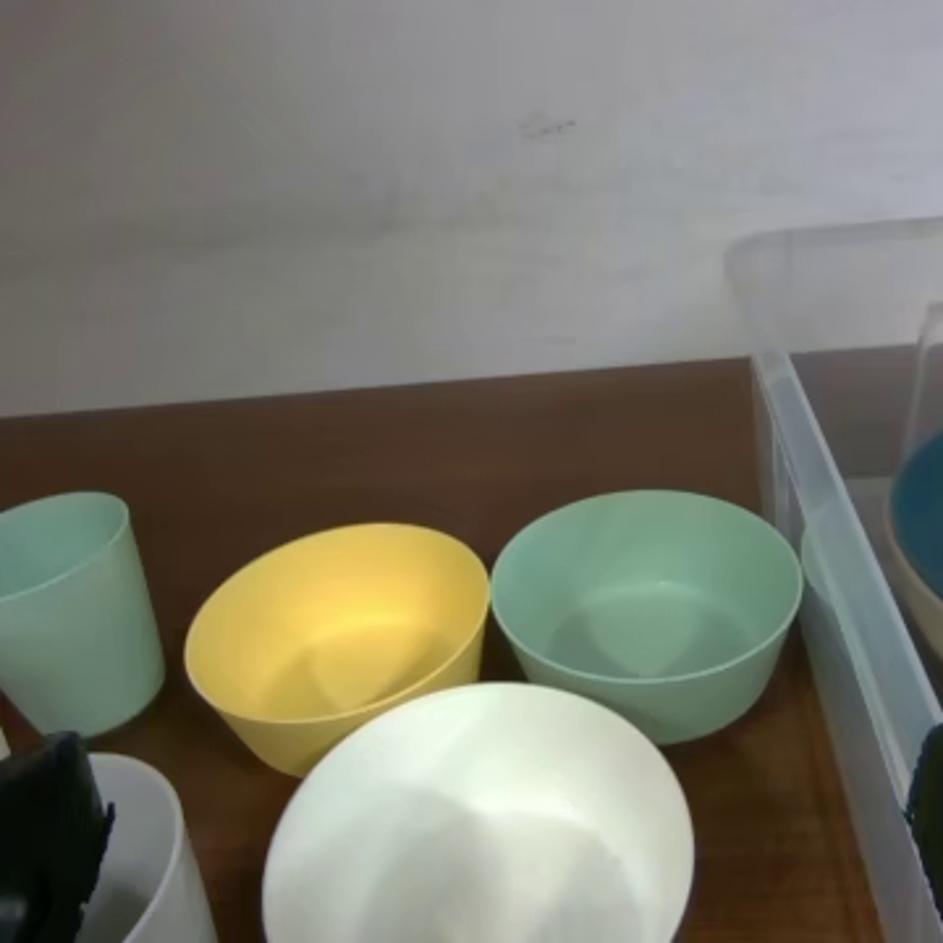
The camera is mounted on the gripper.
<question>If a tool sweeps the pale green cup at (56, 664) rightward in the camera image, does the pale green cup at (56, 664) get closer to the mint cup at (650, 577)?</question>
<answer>Yes.</answer>
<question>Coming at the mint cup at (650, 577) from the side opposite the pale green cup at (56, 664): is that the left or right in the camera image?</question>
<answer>Right.</answer>
